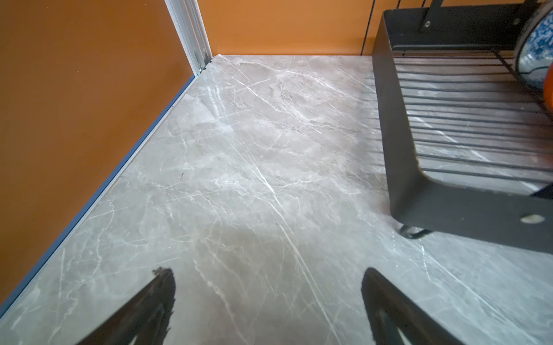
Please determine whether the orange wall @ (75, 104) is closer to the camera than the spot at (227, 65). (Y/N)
Y.

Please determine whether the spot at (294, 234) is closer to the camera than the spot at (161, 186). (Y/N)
Y.

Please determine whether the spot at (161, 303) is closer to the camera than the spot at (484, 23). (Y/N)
Y.

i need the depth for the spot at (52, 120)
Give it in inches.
8.5 in.

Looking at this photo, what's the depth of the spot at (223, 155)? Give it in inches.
9.3 in.

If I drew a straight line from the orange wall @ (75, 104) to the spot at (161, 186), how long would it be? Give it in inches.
5.8 in.

